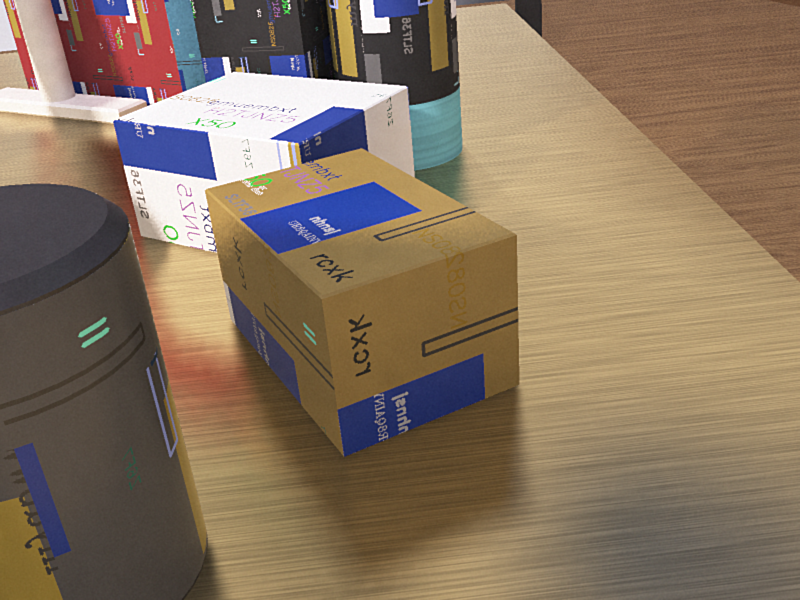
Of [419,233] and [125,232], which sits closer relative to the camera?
[125,232]

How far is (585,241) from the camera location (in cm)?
42.3

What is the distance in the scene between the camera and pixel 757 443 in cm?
28.4

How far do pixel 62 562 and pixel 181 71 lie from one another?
1.603ft

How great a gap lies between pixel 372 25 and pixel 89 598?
359 millimetres

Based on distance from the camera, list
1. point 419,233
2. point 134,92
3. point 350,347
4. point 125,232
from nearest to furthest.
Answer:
point 125,232
point 350,347
point 419,233
point 134,92

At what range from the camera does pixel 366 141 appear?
16.86 inches

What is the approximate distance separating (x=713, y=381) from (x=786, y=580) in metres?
0.09

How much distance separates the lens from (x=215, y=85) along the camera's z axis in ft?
1.59

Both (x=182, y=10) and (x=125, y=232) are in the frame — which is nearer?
(x=125, y=232)

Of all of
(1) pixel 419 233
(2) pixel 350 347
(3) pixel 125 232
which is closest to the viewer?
(3) pixel 125 232

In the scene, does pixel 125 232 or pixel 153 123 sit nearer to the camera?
pixel 125 232

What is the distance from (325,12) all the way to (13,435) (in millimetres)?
402

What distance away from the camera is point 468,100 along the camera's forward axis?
64.5cm

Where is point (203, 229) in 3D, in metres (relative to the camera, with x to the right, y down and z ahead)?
(-0.100, -0.036, 0.442)

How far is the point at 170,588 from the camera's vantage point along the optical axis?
23.4 cm

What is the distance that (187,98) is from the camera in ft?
1.52

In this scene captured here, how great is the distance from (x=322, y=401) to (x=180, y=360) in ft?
0.29

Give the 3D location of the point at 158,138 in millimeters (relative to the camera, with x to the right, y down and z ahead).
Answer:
(-119, -79, 429)

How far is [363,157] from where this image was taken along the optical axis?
370mm

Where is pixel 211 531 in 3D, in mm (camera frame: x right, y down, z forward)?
(-58, 71, 268)

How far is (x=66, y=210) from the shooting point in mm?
212

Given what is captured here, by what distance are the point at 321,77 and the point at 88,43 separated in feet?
0.87
